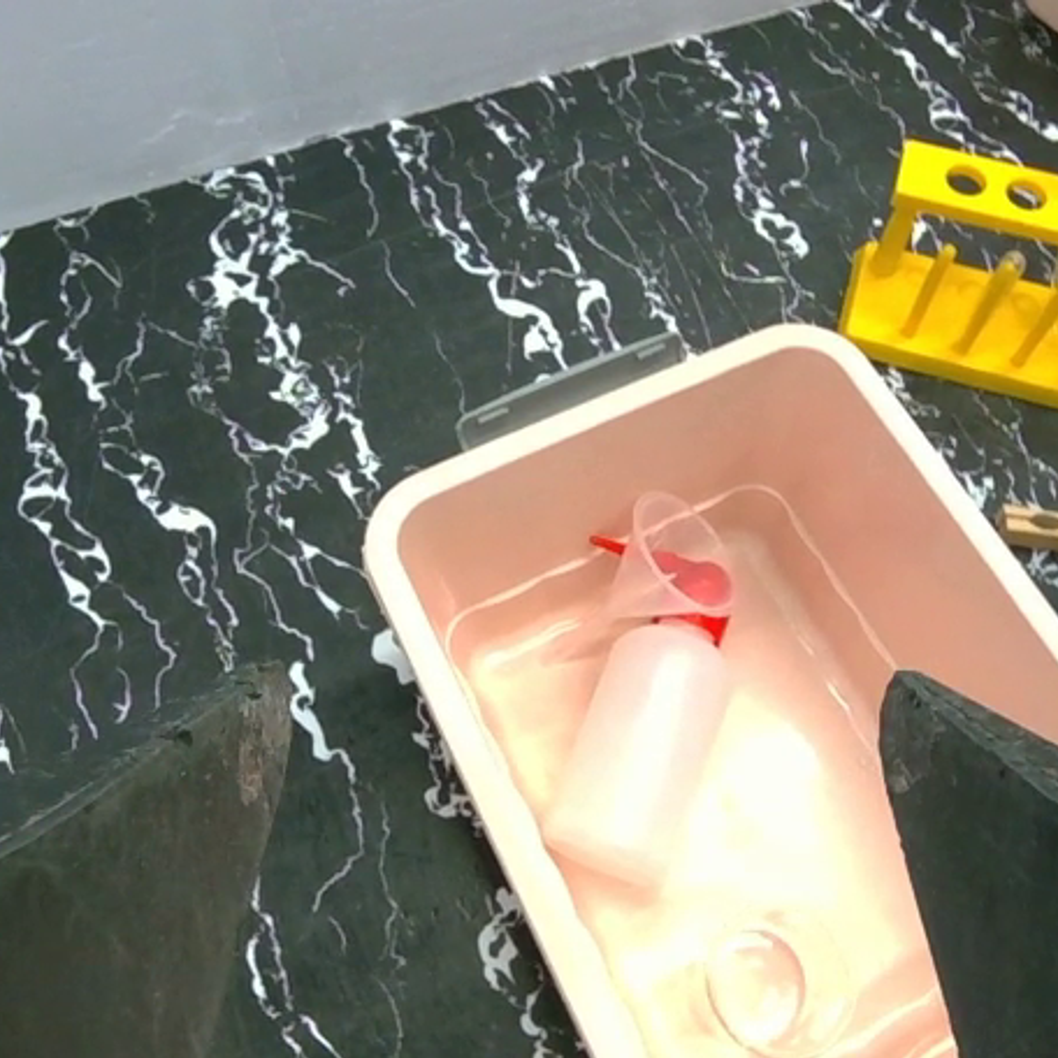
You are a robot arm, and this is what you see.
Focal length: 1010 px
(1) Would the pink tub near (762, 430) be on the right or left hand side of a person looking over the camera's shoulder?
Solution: Right.
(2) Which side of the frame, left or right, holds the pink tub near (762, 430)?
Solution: Right.
